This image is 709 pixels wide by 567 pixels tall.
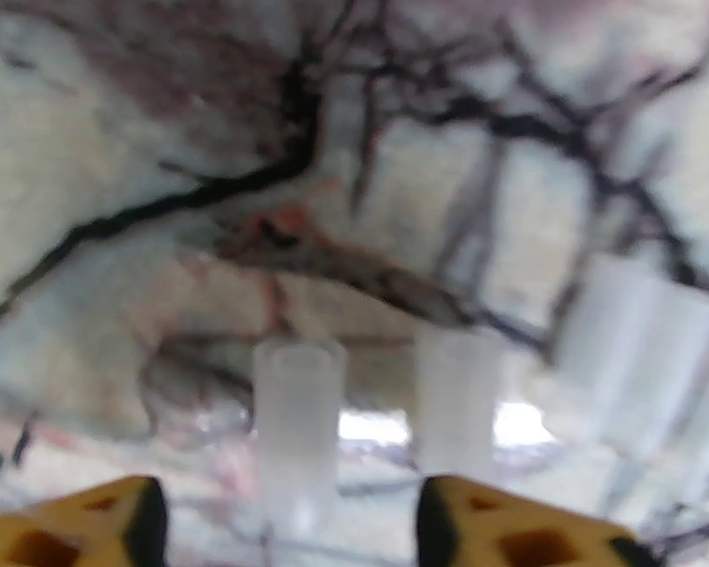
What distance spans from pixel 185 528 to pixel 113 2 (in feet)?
0.343

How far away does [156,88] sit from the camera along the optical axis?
8.3 cm

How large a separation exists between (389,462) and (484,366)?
0.027m

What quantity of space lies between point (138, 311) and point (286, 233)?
0.096 feet

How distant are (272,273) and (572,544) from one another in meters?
0.065

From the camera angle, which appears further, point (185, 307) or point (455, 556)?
point (185, 307)

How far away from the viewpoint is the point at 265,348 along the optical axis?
0.101 meters

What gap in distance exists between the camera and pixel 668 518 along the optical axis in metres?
0.142

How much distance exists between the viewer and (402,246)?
0.098 meters

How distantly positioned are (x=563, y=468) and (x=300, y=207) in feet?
0.282

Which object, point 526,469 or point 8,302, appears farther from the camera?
point 526,469

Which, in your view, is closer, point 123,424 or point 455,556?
point 455,556

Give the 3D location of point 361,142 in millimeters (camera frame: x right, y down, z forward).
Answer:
(1, -22, 91)

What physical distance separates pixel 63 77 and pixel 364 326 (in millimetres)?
66

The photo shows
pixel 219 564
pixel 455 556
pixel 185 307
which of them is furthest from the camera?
pixel 219 564

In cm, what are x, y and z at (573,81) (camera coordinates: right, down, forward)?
(3.9, -3.4, 9.3)

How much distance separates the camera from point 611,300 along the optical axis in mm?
109

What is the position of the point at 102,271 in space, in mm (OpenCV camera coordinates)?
(-42, -1, 92)

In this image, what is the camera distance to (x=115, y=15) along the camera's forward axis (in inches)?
3.07

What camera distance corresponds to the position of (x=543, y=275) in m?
0.105

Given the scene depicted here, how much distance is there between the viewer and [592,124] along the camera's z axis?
9.6 cm

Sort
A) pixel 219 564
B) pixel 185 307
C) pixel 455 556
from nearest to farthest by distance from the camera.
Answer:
pixel 455 556 → pixel 185 307 → pixel 219 564

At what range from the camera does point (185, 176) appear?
3.50 inches
